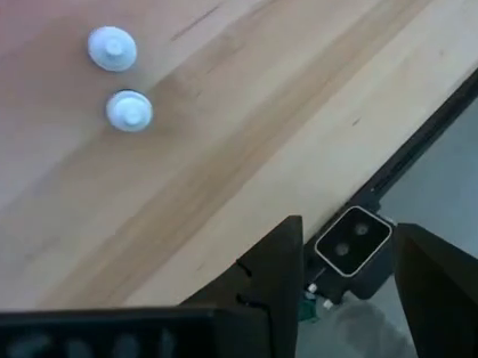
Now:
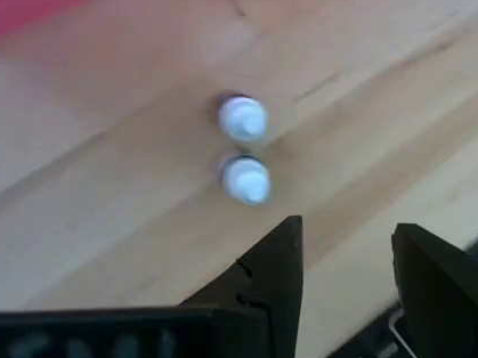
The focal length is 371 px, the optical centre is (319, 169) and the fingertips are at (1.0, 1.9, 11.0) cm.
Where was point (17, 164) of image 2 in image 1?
out of view
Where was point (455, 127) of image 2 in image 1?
[347, 51]
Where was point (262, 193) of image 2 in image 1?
[145, 119]
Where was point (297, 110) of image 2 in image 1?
[179, 46]
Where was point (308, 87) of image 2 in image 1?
[187, 21]
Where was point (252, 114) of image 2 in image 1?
[113, 36]
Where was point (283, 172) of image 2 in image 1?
[176, 111]
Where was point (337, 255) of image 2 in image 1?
[246, 193]
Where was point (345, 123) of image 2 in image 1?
[232, 56]
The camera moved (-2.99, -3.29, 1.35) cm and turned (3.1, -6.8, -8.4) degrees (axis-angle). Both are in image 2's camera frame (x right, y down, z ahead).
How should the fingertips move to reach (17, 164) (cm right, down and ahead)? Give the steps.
In image 1: out of view, so can't triangulate
Estimated depth ≈ 15.0 cm
Right of the camera ≈ -12.4 cm
Down from the camera ≈ -0.2 cm
Offset = (right, down, depth) - fingertips = (-12.4, -0.2, 15.0) - (1.0, 1.9, 11.0) = (-13.4, -2.1, 4.0) cm
Between the fingers? no
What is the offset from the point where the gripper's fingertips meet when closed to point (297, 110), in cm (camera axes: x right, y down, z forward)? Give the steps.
In image 1: (179, 46)
Lens distortion: small
Without the rotation = (179, 46) rotated by (-3.1, 6.8, 8.4) degrees = (246, 57)
Parallax in y = 57 - 110 = -53 px
Pixels from centre = 57 - 169 = -112 px
Depth = (focal length × move down - pixels from centre × move ahead) / parallax = (371 × (-3.29) - (-112) × 1.35) / (-53) = (-1220.59 - (-151.2)) / (-53) = -1069.39 / (-53) = 20.2 cm
Right of the camera = (x - centre x) × depth / focal length = (297 - 319) × 20.2 / 371 = -1.2 cm
Down from the camera = (y - centre y) × depth / focal length = (110 - 169) × 20.2 / 371 = -3.2 cm
Offset = (right, down, depth) - fingertips = (-1.2, -3.2, 20.2) - (1.0, 1.9, 11.0) = (-2.2, -5.1, 9.2) cm
Between the fingers? no
